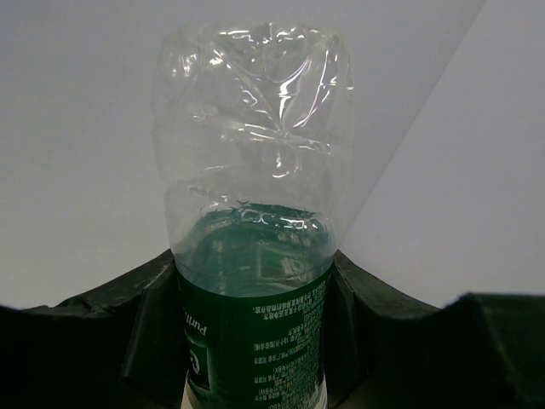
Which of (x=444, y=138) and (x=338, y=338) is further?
(x=444, y=138)

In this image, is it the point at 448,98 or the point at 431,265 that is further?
the point at 431,265

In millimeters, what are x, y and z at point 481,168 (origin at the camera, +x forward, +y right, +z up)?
(578, 365, 69)

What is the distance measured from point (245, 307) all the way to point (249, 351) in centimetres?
1.4

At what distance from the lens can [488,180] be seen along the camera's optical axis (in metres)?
0.573

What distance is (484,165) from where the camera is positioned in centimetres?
57.5

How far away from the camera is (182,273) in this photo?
0.102 m

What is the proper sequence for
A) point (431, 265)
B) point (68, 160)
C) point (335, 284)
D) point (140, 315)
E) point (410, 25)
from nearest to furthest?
point (140, 315), point (335, 284), point (68, 160), point (410, 25), point (431, 265)

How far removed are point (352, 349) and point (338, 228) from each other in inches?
24.76

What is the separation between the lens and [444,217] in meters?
0.625

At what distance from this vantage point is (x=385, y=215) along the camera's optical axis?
2.302 ft

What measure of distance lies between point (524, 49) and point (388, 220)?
0.361 meters

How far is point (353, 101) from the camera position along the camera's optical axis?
46.7cm

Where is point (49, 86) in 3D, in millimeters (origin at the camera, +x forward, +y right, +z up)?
(223, -150, 82)

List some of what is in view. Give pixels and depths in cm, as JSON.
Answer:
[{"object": "green-label bottle", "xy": [254, 324], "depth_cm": 8.7}]

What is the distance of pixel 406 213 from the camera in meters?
0.672

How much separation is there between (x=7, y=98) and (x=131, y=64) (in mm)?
82

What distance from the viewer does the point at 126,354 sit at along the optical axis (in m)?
0.072
